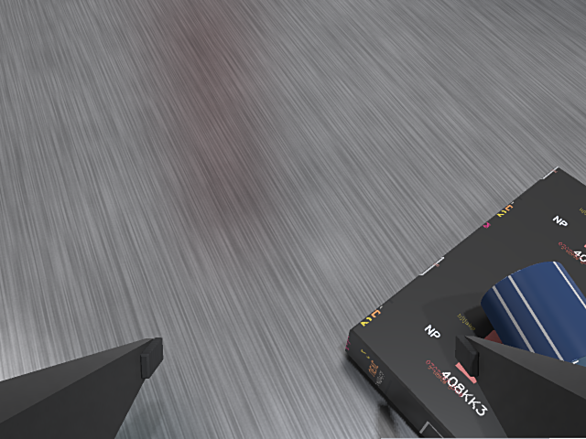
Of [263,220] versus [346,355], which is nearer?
[346,355]

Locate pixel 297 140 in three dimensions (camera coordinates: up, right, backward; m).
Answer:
(0.045, 0.002, -0.302)

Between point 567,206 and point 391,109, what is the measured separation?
117 millimetres

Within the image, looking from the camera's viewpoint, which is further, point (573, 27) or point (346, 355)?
point (573, 27)

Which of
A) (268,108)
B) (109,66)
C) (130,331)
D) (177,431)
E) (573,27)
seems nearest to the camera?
(177,431)

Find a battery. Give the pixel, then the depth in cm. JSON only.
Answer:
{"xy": [539, 312], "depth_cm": 17.9}

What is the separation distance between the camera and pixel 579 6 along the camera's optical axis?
0.39 metres

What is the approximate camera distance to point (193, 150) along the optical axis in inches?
11.65

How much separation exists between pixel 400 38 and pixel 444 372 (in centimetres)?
24.6

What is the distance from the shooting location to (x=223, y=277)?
9.70 inches

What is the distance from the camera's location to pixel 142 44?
1.165 ft

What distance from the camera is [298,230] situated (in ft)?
0.86

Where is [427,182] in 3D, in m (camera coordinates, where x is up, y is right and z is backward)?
(0.020, 0.072, -0.284)

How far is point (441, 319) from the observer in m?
0.21

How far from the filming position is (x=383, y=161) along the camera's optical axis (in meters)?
0.29

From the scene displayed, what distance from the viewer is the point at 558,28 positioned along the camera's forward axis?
0.37m

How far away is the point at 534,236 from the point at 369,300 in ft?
0.26

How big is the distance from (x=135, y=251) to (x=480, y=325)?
6.29 inches
